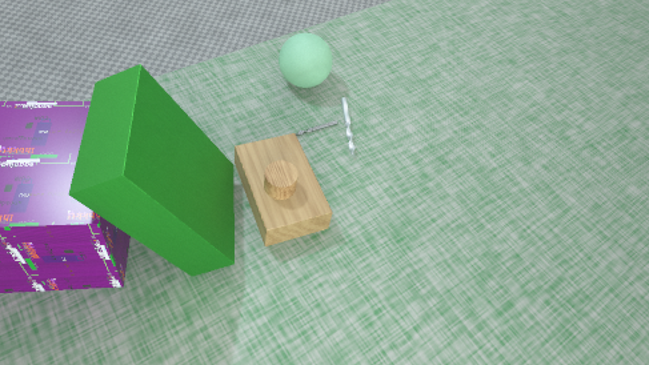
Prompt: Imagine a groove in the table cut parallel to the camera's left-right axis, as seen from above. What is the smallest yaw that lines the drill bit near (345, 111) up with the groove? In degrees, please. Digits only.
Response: 84

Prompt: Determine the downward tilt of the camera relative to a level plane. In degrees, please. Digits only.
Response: 53

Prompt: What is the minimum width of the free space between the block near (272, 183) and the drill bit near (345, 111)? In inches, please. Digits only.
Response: 2

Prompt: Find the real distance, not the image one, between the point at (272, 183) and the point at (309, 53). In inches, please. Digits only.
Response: 6

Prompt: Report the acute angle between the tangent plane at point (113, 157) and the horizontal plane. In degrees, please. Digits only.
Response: 28

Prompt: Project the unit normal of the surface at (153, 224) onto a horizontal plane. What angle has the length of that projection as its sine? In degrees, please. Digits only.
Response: 90

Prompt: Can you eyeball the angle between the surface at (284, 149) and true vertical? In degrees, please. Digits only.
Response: 90

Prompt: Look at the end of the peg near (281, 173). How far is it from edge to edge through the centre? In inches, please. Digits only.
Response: 1

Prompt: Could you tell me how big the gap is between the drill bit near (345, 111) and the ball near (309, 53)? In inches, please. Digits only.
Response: 1

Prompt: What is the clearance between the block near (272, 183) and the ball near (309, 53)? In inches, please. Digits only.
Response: 3

